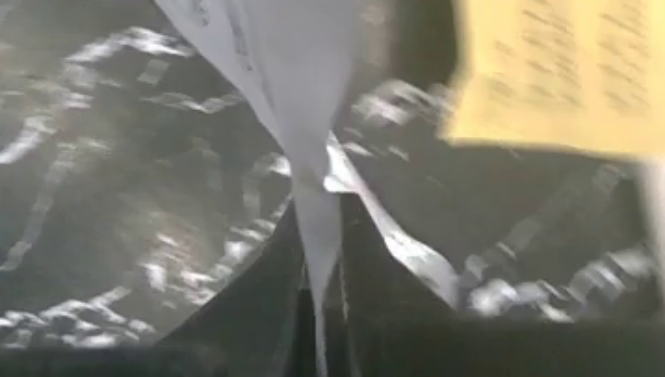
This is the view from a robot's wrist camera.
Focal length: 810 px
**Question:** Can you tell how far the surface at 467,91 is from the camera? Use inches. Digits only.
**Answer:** 13.9

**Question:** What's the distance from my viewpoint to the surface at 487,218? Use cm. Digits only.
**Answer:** 37.7

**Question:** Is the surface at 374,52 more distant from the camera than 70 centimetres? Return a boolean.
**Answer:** False

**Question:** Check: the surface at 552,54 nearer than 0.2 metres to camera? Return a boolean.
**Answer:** False

